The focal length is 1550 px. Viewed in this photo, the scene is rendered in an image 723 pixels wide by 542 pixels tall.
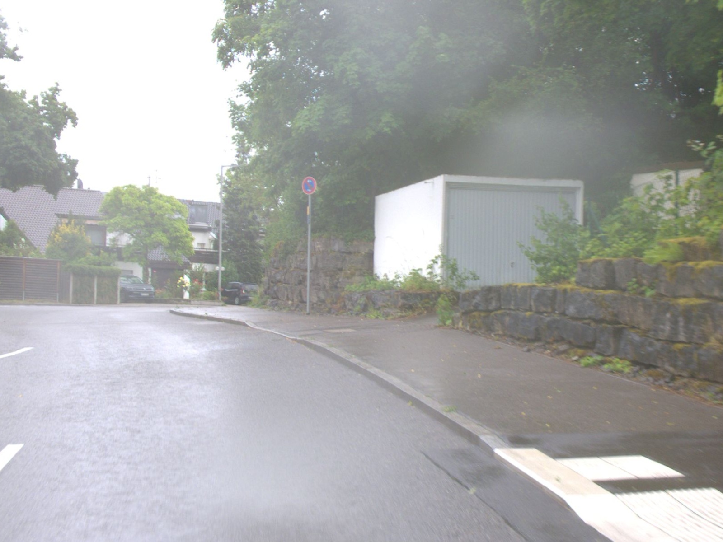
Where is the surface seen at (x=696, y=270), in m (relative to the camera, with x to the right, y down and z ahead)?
(3.33, -0.01, 15.40)

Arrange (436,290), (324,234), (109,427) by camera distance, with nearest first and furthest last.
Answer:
(109,427), (436,290), (324,234)

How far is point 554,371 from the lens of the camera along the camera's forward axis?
1588 centimetres

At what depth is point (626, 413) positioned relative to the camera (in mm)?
12180

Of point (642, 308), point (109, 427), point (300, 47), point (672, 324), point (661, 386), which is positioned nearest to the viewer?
point (109, 427)

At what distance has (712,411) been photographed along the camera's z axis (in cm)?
1236

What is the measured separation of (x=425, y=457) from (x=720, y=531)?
3.10 metres

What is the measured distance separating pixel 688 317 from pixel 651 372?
0.66 metres

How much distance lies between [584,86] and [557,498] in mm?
27875

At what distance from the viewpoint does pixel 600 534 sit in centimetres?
788

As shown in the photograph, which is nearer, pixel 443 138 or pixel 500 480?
pixel 500 480

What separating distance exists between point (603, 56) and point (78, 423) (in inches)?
1033

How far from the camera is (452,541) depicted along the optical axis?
302 inches

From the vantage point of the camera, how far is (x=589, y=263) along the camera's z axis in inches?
815

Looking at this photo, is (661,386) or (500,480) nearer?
(500,480)

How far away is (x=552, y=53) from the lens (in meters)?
39.2

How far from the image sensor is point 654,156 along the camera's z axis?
3696 cm

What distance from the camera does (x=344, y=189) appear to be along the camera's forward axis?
36743mm

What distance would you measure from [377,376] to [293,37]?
22010 mm

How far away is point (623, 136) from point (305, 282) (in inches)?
365

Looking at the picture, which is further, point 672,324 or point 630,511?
point 672,324

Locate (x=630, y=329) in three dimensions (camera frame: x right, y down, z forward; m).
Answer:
(2.93, 0.63, 16.86)

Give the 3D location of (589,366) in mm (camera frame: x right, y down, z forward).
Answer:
(2414, 1004, 16390)
